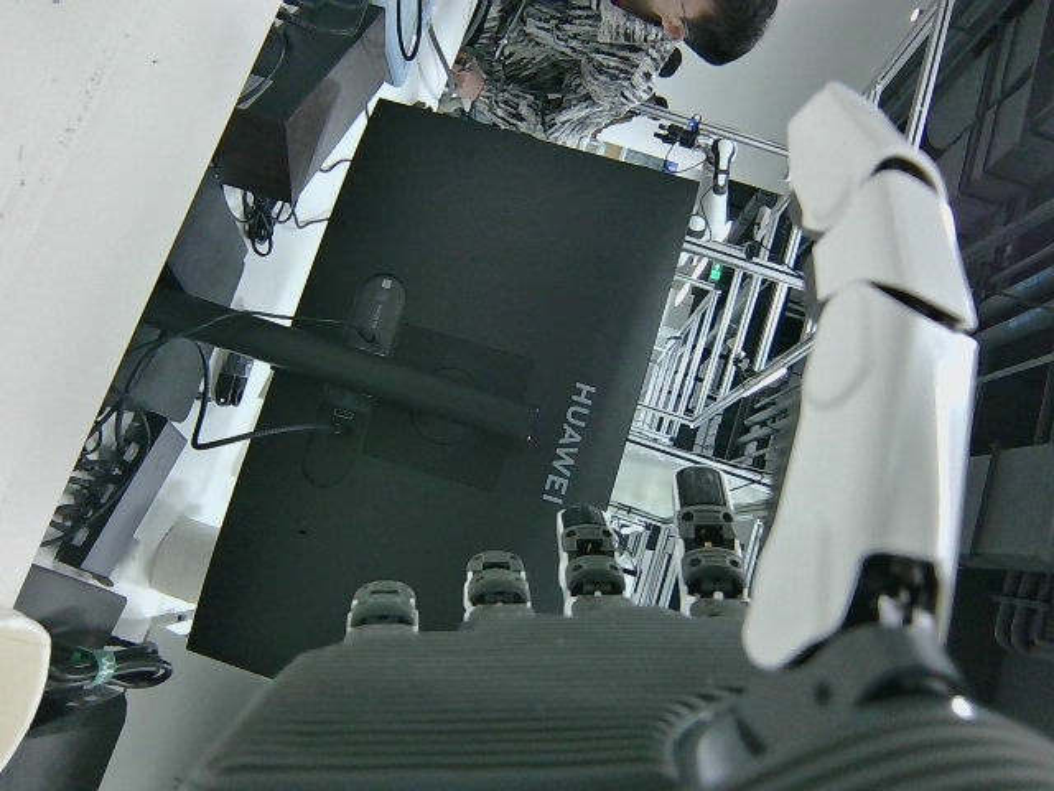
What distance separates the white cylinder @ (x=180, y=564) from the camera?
approximately 30.9 in
